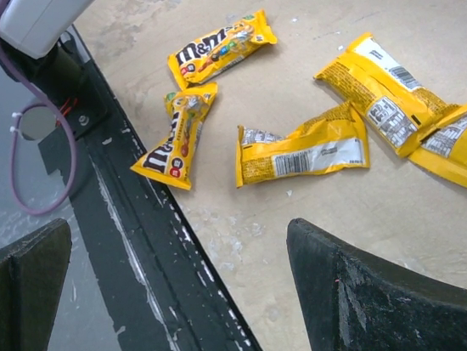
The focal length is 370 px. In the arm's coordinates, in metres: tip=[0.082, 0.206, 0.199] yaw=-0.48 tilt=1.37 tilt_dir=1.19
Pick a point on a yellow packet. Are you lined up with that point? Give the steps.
Yellow packet: pixel (216, 50)
Going straight down, the gripper lands at: (289, 297)
Error right in the image: about -0.042 m
Error up in the image: about 0.275 m
Image right, in the arm's axes = (cos(yaw), sin(yaw)) = (cos(-0.48), sin(-0.48)) = (0.887, -0.462)
Image up, in the arm's axes = (-sin(yaw), cos(yaw)) = (0.462, 0.887)
Move = error right * image right + error up * image up = -0.042 * (0.887, -0.462) + 0.275 * (0.462, 0.887) = (0.090, 0.263) m
Goal = tip + move = (0.082, 0.206) + (0.090, 0.263) = (0.172, 0.469) m
Distance to move = sqrt(0.090^2 + 0.263^2) = 0.278 m
Lined up (within 0.02 m)? 0.278 >= 0.02, so no
